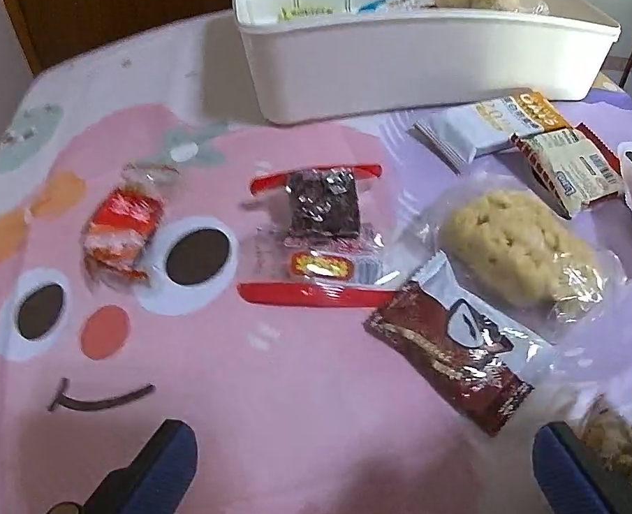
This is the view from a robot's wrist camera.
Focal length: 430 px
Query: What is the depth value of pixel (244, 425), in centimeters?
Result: Roughly 18.5 centimeters.
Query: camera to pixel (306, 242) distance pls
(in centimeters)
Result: The depth is 22.8 centimeters.
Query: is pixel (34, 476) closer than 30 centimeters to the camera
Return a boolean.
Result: true
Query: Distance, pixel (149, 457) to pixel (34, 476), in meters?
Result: 0.155 meters
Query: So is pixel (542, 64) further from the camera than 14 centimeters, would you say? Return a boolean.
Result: true
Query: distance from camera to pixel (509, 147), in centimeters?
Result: Roughly 28.3 centimeters.
